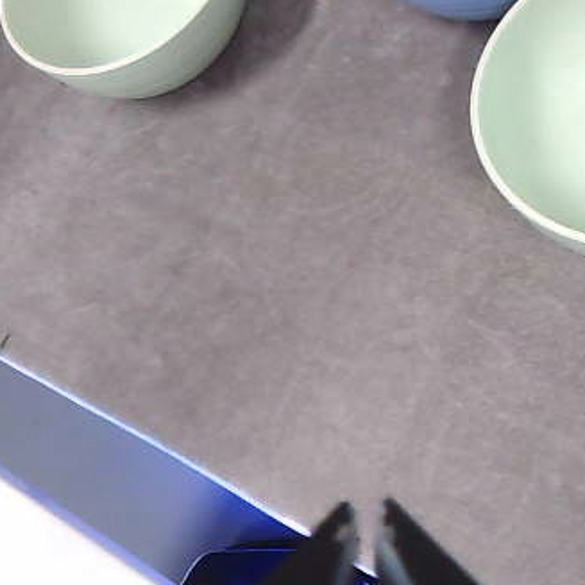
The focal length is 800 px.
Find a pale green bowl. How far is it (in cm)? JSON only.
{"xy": [120, 9], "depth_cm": 45.9}
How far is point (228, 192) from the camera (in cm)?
40.8
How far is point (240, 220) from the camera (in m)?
0.400
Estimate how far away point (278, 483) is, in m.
0.353
